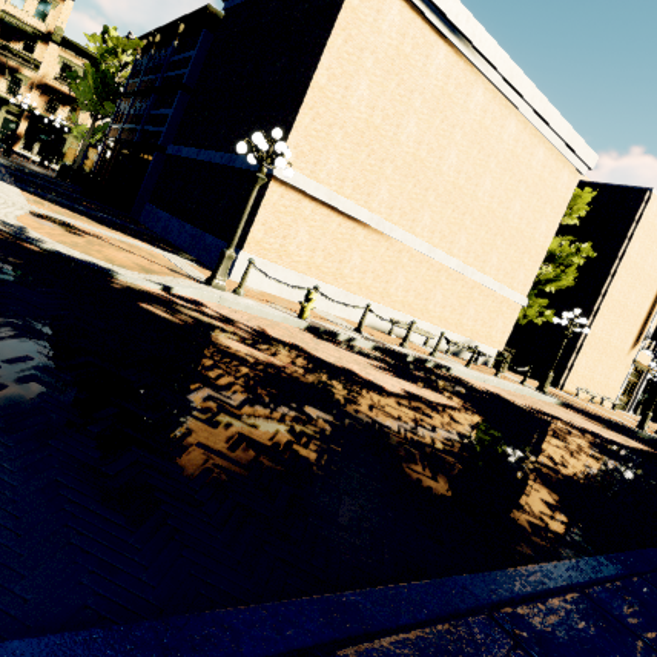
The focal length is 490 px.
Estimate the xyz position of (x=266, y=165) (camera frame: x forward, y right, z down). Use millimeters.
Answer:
(10167, -1334, -3516)

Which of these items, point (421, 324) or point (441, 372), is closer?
point (441, 372)

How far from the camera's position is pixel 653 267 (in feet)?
96.7

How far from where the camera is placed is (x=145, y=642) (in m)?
1.74

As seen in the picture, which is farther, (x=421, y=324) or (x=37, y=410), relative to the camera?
(x=421, y=324)

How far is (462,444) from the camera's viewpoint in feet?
23.1

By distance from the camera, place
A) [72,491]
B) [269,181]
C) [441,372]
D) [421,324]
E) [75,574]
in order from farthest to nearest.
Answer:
[421,324], [441,372], [269,181], [72,491], [75,574]

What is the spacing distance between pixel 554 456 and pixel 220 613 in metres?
8.40

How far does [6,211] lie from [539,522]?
1041cm

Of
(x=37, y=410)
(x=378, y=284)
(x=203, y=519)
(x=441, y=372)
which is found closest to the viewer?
(x=203, y=519)

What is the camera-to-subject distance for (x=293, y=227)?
46.6 ft

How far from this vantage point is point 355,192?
15042mm

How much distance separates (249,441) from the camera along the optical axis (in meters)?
4.07

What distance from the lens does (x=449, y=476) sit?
5417 millimetres

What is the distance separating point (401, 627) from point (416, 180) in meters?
15.5

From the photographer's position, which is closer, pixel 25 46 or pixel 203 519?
pixel 203 519

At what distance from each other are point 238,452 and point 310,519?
808 mm

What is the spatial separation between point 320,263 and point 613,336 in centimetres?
2209

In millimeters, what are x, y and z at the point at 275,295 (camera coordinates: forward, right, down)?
(14443, -1584, -1028)

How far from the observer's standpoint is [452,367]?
1510cm

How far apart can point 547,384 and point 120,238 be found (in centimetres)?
1717

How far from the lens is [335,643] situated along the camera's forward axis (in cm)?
215

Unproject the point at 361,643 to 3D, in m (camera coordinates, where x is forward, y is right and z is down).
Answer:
(2.22, 0.13, 1.33)
